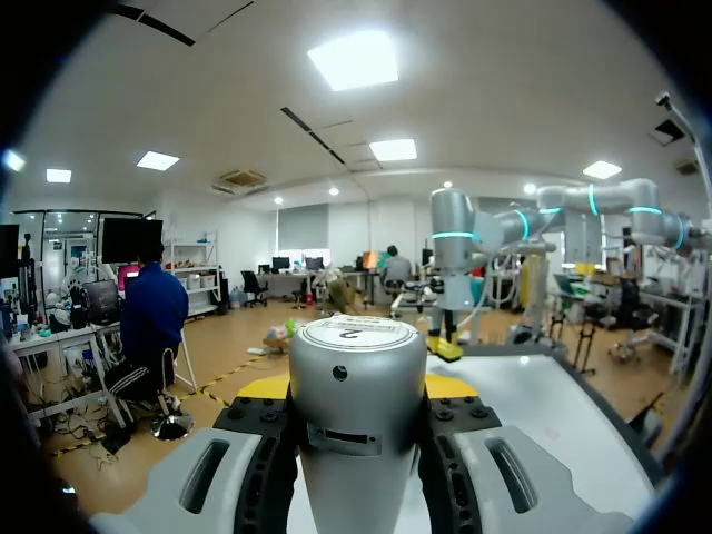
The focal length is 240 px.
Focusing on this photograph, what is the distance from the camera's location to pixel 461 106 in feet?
5.940

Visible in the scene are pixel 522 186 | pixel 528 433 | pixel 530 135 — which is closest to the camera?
pixel 528 433

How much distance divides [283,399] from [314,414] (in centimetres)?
1.5

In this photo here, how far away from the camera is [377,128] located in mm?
2438

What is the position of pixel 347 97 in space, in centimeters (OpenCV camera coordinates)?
(-13.5, -171.6, 179.4)

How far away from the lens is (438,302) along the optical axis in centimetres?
53.3

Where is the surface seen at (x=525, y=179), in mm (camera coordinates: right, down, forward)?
(3005, -1757, 3293)

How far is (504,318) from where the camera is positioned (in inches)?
135.54

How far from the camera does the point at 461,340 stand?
7.803ft

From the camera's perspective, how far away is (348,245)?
214.88 inches

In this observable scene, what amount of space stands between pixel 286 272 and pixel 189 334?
10.169 ft

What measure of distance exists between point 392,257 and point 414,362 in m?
4.161

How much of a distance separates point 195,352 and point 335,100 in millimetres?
3199

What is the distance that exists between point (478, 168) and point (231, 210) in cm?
516.2

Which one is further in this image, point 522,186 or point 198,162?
point 522,186

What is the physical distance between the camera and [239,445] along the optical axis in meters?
0.047

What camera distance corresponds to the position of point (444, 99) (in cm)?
173.9

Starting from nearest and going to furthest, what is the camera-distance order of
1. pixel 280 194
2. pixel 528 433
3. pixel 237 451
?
1. pixel 237 451
2. pixel 528 433
3. pixel 280 194

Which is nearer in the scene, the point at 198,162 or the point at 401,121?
the point at 401,121

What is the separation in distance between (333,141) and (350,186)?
1.695 metres

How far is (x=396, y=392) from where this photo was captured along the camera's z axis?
68 mm

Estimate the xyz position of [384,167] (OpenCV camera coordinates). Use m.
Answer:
(0.391, -1.860, 3.750)

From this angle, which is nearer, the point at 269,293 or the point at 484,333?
the point at 484,333
